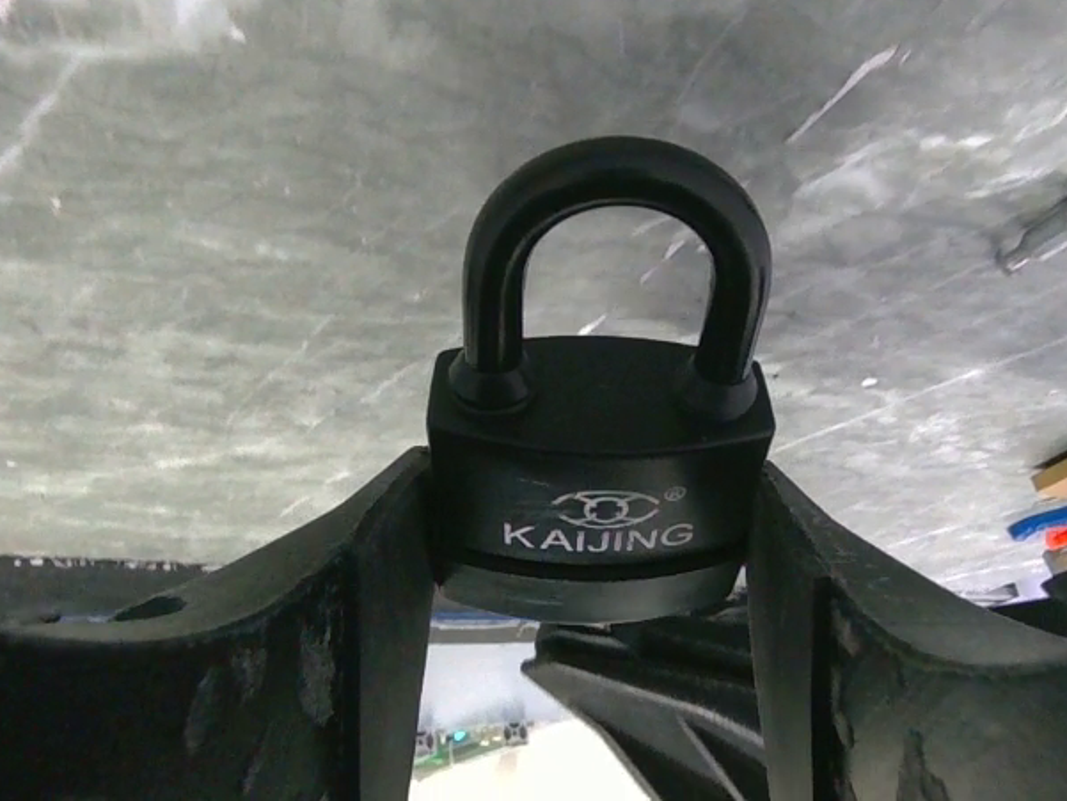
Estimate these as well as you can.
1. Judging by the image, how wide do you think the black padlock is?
About 5.1 centimeters.
